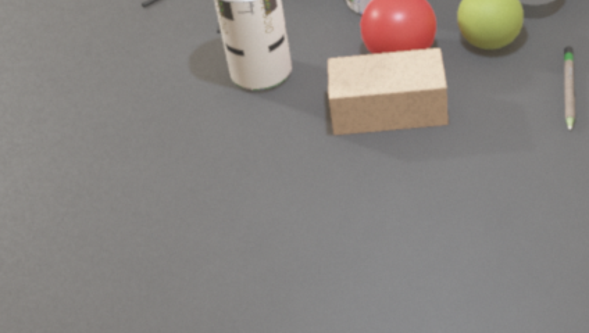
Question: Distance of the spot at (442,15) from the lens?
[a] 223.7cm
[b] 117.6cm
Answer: b

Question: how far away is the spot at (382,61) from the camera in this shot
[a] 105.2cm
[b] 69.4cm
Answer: a

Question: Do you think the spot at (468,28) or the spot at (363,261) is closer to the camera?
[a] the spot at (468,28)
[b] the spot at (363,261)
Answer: b

